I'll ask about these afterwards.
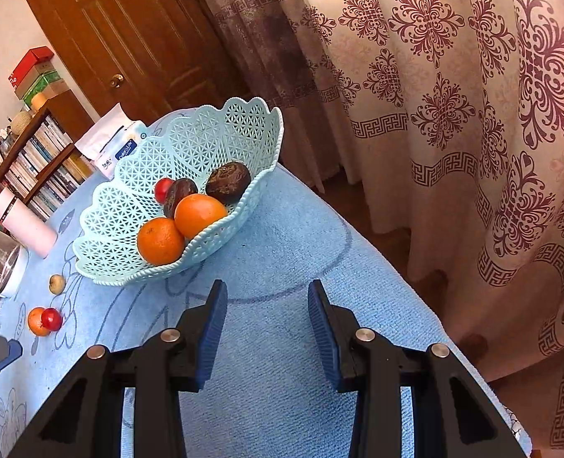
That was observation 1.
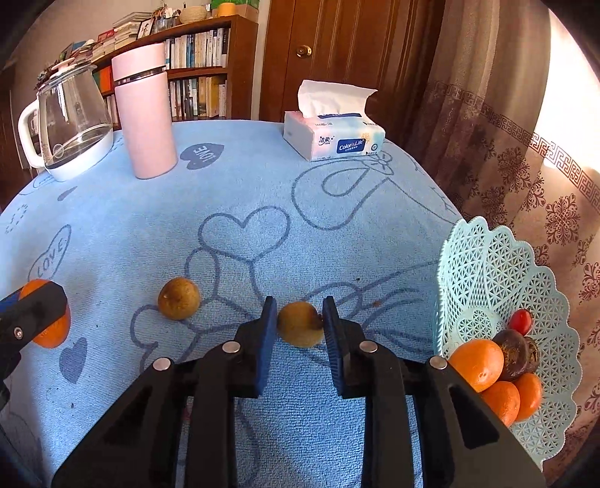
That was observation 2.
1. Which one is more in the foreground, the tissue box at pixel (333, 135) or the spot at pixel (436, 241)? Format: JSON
{"answer": "spot at pixel (436, 241)"}
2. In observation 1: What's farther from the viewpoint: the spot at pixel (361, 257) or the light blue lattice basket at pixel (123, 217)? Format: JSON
{"answer": "light blue lattice basket at pixel (123, 217)"}
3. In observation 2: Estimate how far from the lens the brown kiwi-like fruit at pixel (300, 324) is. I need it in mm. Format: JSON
{"answer_mm": 119}
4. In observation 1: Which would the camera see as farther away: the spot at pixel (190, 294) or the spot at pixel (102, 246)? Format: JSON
{"answer": "spot at pixel (102, 246)"}
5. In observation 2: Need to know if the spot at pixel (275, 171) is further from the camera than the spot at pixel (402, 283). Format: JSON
{"answer": true}
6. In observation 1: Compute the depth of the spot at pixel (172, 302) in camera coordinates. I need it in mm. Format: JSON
{"answer_mm": 169}
